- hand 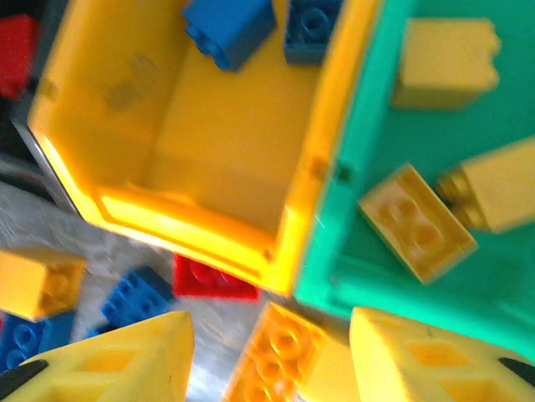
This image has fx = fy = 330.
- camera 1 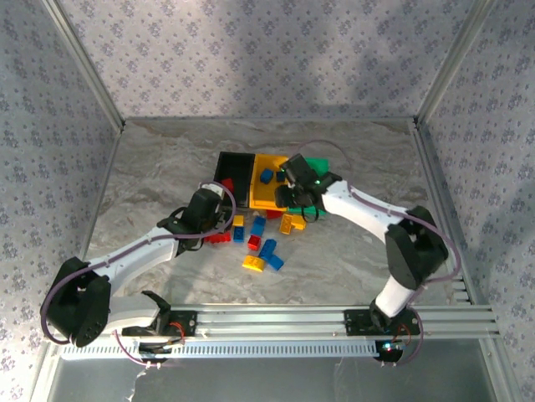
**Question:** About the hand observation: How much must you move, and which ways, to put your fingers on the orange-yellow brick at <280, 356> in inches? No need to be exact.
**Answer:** right: 0, then down: 3, then forward: 2

